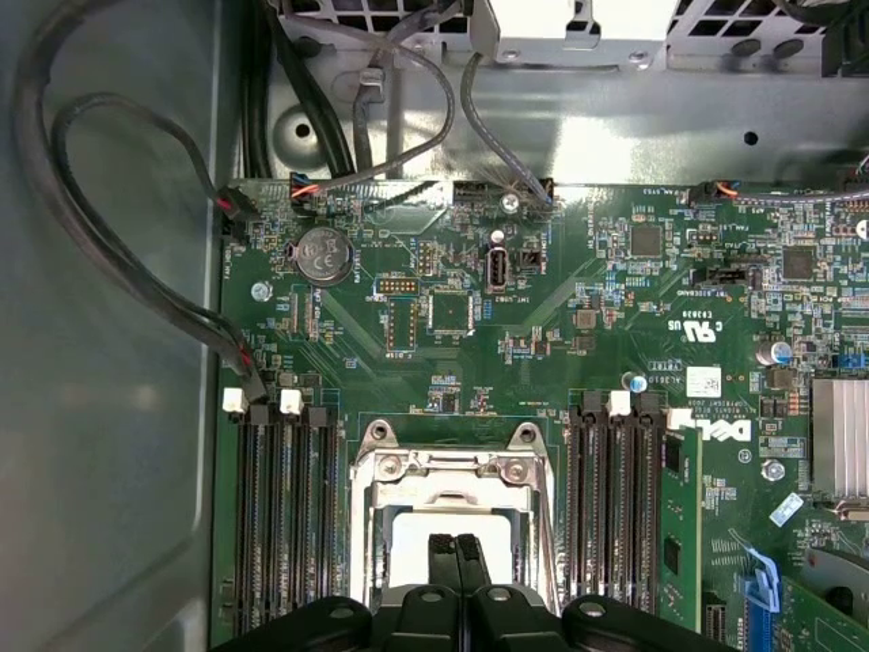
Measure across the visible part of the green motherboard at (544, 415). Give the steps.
Actual size ~ 21.5 cm
Edge pixels: (230, 411), (812, 420)
Size in pixels = sqrt((812 - 230)**2 + (420 - 411)**2) = 582 px
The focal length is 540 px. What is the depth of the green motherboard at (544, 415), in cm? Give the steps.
Depth = focal length * actual size / size in pixels = 540 * 21.5 / 582 = 19.9 cm
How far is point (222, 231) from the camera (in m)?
0.20
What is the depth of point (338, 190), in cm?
20.7
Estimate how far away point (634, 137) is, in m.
0.22
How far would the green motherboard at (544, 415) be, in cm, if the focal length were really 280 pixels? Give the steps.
Depth = focal length * actual size / size in pixels = 280 * 21.5 / 582 = 10.3 cm
